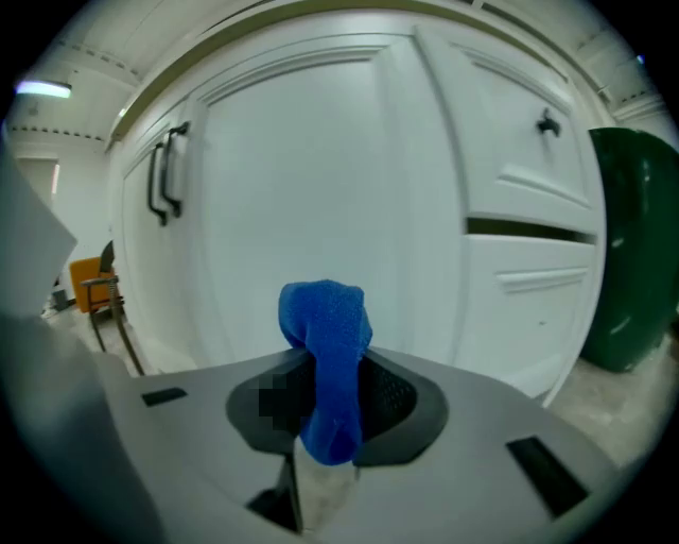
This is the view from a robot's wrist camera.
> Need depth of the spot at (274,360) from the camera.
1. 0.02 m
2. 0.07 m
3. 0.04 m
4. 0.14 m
2
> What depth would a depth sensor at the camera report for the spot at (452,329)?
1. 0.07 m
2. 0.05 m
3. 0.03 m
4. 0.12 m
4
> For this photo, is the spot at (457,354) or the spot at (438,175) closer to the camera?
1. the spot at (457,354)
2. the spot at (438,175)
2
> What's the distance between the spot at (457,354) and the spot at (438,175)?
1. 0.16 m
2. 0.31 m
1
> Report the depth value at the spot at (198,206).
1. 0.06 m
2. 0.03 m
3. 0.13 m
3
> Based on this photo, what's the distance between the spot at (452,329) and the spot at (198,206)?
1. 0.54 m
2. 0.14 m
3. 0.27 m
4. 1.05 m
3
